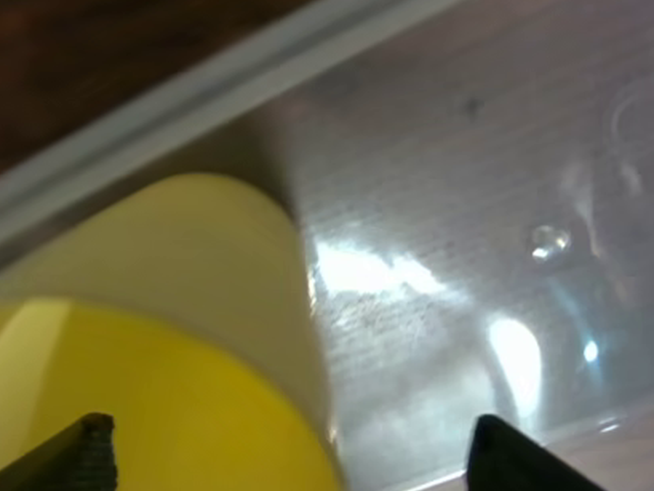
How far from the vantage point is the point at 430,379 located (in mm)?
180

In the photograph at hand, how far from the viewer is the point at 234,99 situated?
0.137m

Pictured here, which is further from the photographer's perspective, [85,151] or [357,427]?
[357,427]

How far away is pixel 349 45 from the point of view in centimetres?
13.4

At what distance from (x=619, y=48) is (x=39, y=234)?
0.548 ft

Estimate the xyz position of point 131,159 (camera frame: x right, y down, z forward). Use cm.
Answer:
(-5.4, -2.4, 14.0)

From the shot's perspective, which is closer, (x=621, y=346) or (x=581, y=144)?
(x=581, y=144)

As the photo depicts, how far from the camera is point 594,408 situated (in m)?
0.192

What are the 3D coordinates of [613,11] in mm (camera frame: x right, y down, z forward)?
(71, -58, 136)

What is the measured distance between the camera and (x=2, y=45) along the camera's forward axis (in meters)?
0.126

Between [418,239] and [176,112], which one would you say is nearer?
[176,112]

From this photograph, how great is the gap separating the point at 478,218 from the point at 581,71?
4.6 centimetres

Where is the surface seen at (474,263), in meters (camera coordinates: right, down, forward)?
(0.044, 0.005, 0.162)

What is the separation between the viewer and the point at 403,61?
13.7 centimetres

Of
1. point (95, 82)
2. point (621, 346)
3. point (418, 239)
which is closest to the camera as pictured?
point (95, 82)

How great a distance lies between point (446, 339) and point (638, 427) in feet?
0.287

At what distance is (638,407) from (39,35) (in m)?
0.226

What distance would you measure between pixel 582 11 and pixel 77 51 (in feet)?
0.419

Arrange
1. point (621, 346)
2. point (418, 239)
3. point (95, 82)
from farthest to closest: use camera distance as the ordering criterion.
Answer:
point (621, 346)
point (418, 239)
point (95, 82)

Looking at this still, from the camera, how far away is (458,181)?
0.151 m

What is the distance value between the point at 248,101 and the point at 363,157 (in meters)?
0.035

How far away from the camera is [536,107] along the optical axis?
144 mm

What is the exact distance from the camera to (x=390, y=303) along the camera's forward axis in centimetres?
16.6
